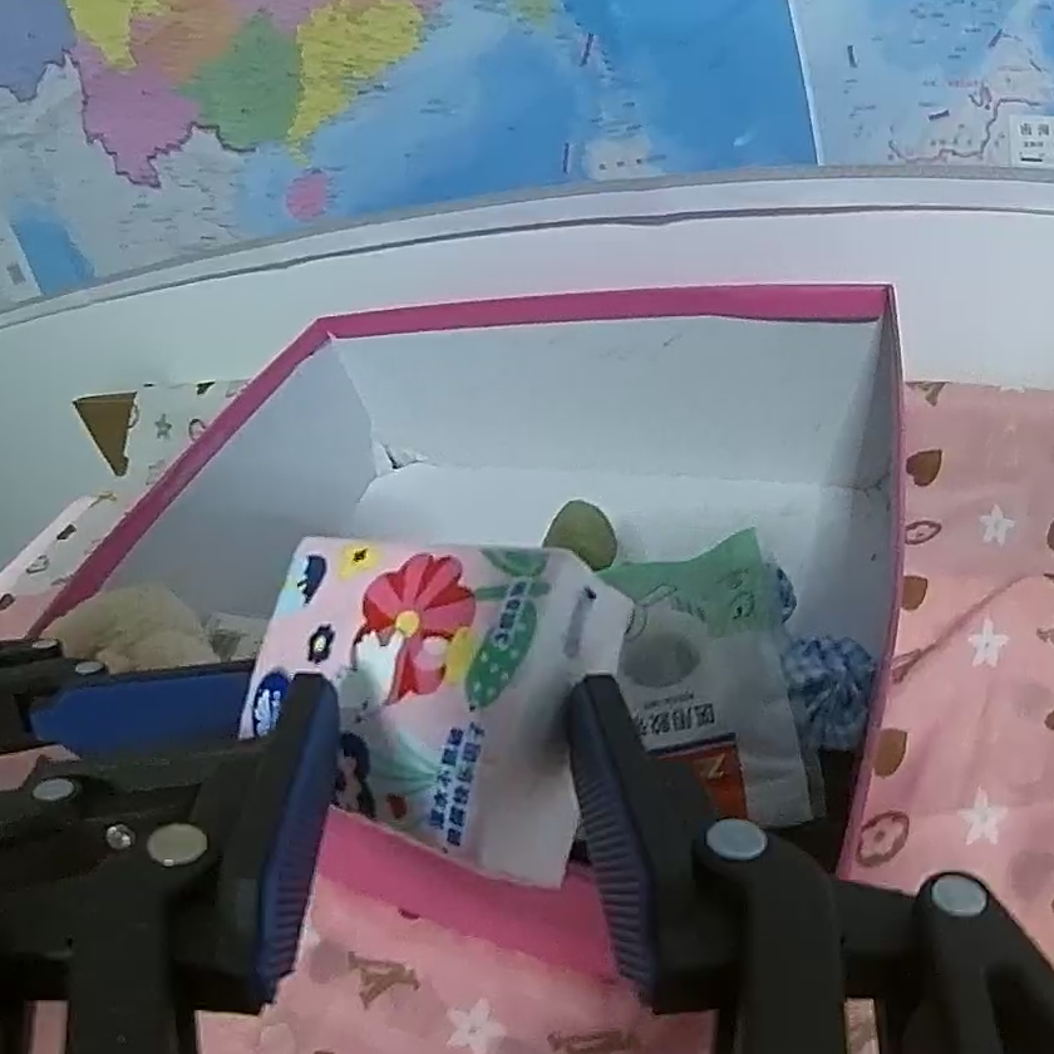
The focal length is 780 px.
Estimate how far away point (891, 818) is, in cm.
21.1
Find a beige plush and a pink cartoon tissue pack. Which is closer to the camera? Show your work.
Beige plush: pixel (133, 629), depth ≈ 26.2 cm
Pink cartoon tissue pack: pixel (453, 658), depth ≈ 12.1 cm
Depths: 12.1 < 26.2
Closer to the camera: pink cartoon tissue pack
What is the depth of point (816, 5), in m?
0.229
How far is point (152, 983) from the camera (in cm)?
5.7
